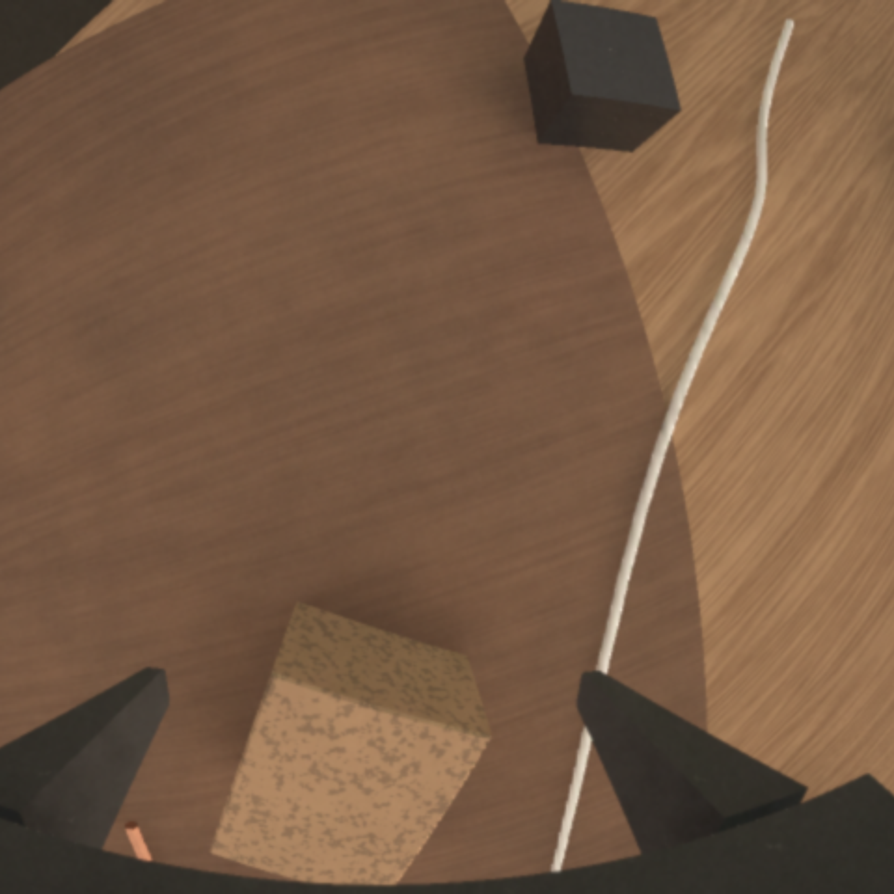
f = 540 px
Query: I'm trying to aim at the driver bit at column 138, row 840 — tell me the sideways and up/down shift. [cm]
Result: Left by 9.9 cm, down by 12.5 cm.
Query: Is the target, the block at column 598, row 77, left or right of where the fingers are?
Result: Right.
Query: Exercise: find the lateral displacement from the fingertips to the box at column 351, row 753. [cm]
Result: Left by 0.5 cm.
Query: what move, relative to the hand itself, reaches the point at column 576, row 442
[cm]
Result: Right by 6.0 cm, up by 4.3 cm, forward by 6.2 cm.
